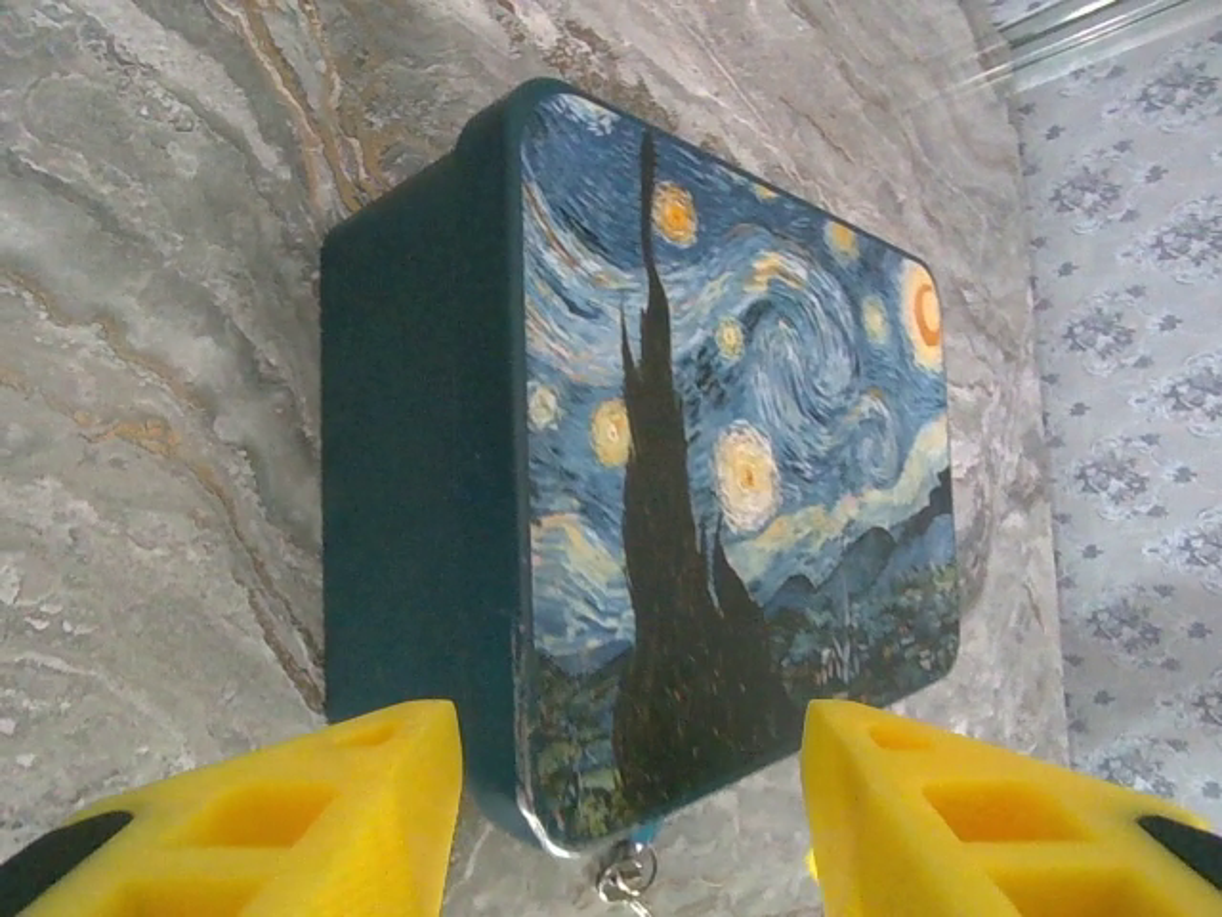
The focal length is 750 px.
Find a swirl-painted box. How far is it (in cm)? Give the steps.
Position in the image: (638, 457)
Edges: (633, 119), (645, 822)
Apparent size = √((645 − 633)² + (822 − 119)²) = 703 px
Real size ≈ 12.8 cm
Depth = focal length × real size ÷ apparent size = 750 × 12.8 ÷ 703 = 13.7 cm
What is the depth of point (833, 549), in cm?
18.4
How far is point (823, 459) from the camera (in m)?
0.183
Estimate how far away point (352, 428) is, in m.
0.159
